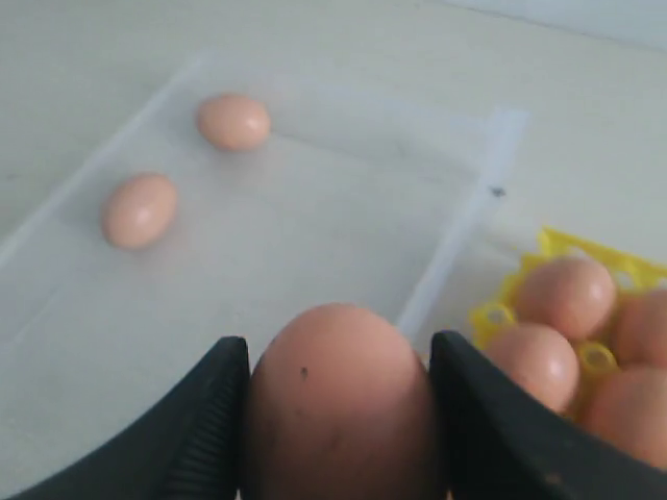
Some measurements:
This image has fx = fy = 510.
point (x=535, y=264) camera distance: 11 in
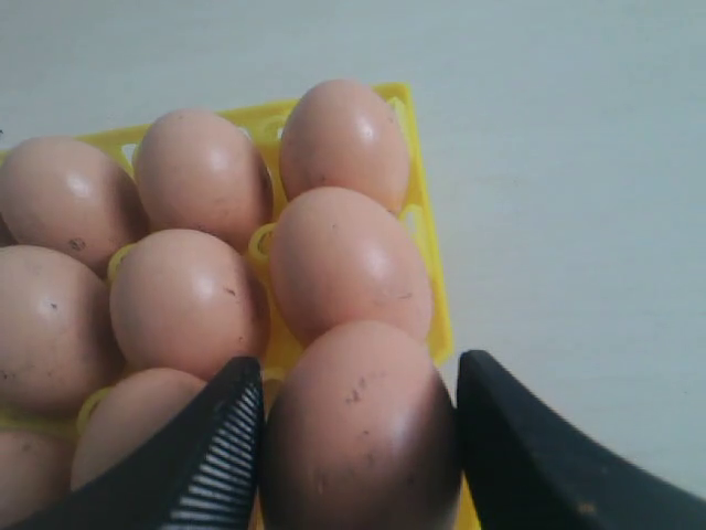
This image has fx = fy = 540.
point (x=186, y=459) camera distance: 3 in
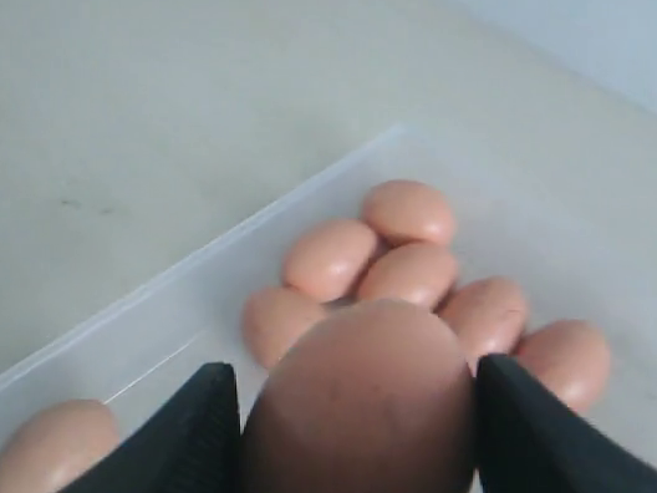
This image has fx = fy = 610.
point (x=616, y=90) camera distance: 18 in
